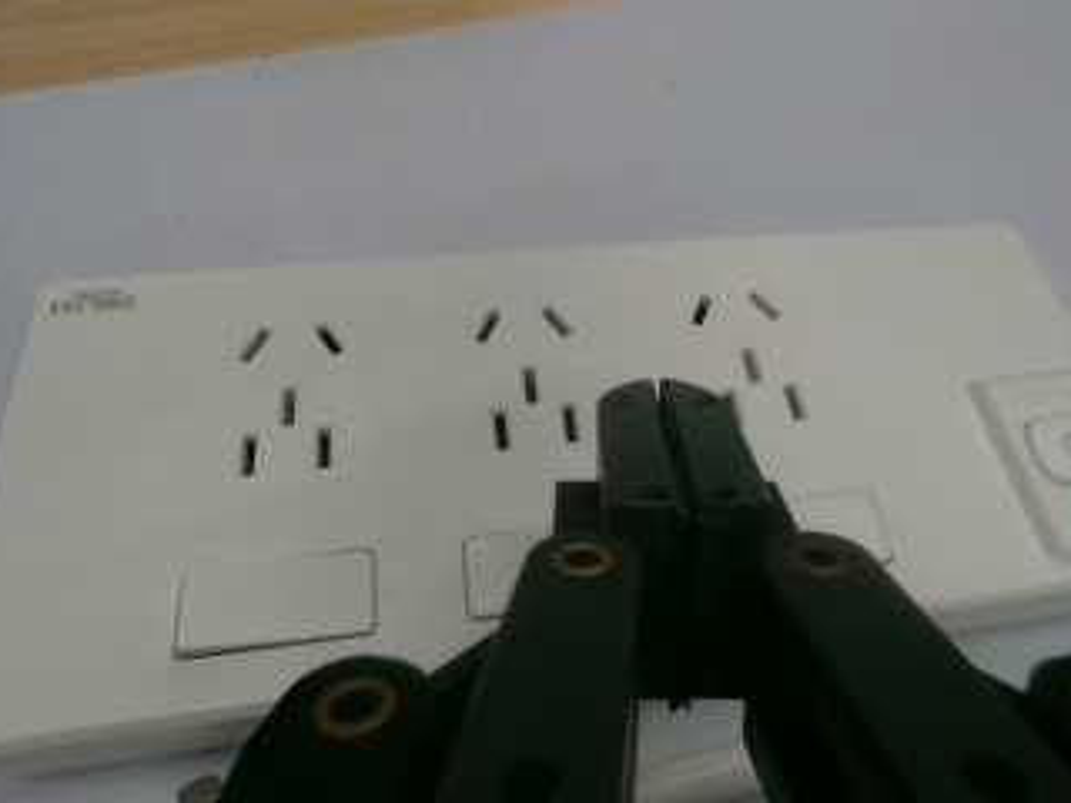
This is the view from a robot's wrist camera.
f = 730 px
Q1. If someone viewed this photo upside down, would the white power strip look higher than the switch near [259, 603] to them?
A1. no

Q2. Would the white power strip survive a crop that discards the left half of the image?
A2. no

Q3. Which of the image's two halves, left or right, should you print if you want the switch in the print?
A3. left

